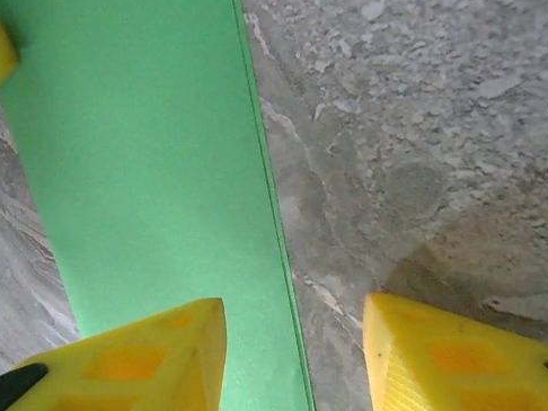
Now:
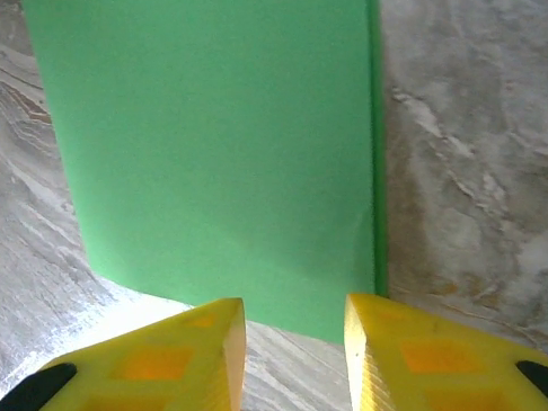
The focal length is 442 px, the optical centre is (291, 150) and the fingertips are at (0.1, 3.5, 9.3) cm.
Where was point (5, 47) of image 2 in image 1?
[22, 206]
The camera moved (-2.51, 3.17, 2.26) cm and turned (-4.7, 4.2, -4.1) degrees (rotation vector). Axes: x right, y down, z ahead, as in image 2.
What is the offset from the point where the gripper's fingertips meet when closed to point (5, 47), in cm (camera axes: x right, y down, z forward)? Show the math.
Match in image 1: (22, 206)
Lens distortion: small
With the camera's turn undone = (22, 206) rotated by (4.7, -4.2, 4.1) degrees = (-25, 150)
Shift in y = 150 - 47 = 103 px
Pixels from centre = 150 - 150 = 0 px
Depth = (focal length * move down - pixels from centre * move ahead) / shift = (442 * 3.17 - 0 * 2.26) / 103 = (1401.14 - 0) / 103 = 1401.14 / 103 = 13.6 cm
Right of the camera = (x - centre x) * depth / focal length = (5 - 291) * 13.6 / 442 = -8.8 cm
Down from the camera = (y - centre y) * depth / focal length = (47 - 150) * 13.6 / 442 = -3.2 cm
From the fingertips = (right, down, depth) - fingertips = (-8.8, -3.2, 13.6) - (0.1, 3.5, 9.3) = (-8.9, -6.7, 4.3) cm
Would closing now pinch that exact spot? no
